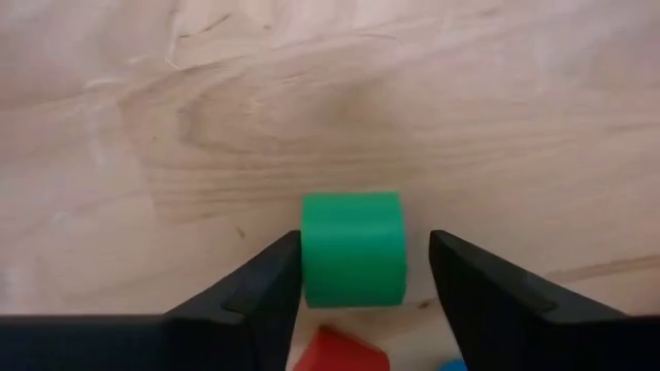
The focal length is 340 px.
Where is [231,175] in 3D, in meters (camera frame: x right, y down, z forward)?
(-0.033, -0.004, 0.110)

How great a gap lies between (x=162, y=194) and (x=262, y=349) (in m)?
0.067

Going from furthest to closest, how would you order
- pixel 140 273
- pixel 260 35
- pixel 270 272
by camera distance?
pixel 140 273 > pixel 260 35 > pixel 270 272

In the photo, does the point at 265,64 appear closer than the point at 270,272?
No

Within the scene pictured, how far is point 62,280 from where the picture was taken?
0.118 meters

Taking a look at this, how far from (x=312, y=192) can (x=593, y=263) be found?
0.108 metres

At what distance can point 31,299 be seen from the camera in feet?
0.393

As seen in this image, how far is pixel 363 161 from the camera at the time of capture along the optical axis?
110 millimetres

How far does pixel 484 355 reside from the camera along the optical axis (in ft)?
0.241

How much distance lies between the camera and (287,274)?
0.085 metres

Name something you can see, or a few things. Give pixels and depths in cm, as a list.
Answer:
- green block (307, 259): 9.5 cm
- red block (340, 355): 11.8 cm

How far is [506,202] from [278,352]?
0.291ft

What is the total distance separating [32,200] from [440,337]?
0.154 metres

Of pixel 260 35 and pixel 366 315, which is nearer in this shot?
pixel 260 35

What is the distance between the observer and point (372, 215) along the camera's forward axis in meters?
0.099

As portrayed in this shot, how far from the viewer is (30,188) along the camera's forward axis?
4.28 inches

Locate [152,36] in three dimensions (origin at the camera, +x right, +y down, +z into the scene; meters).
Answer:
(-0.053, -0.045, 0.097)

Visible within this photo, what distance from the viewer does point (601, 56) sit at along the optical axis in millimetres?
103
